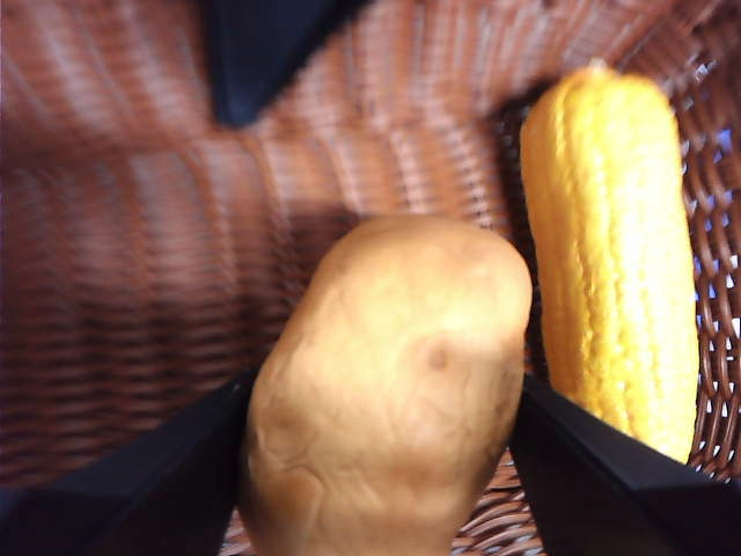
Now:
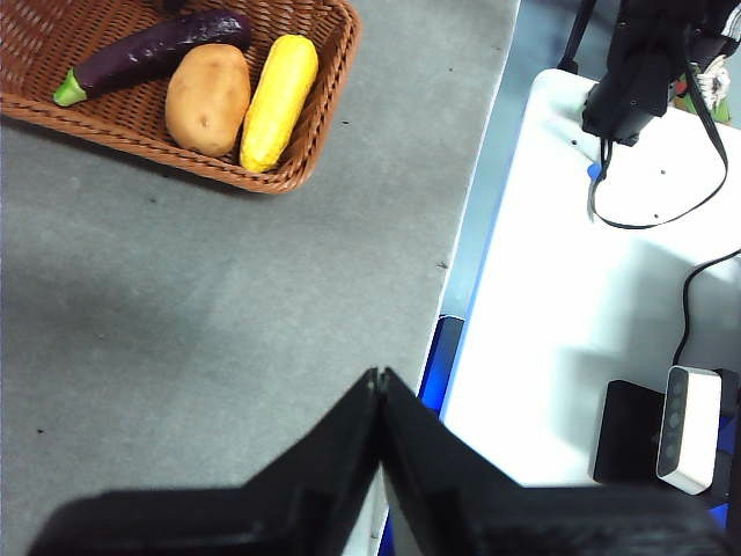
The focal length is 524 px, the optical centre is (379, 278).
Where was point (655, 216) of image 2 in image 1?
out of view
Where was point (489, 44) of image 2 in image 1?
out of view
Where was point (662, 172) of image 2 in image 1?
out of view
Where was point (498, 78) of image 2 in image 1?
out of view
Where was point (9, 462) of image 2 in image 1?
out of view
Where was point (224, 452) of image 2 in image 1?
out of view
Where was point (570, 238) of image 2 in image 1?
out of view
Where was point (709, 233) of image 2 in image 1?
out of view
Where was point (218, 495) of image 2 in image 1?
on the gripper
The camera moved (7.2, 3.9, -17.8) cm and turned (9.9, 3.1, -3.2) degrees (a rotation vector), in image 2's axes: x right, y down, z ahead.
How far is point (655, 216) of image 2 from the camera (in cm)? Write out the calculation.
In image 1: out of view, so can't triangulate
Depth ≈ 53.1 cm
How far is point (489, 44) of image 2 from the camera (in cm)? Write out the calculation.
In image 1: out of view, so can't triangulate
Depth ≈ 53.6 cm
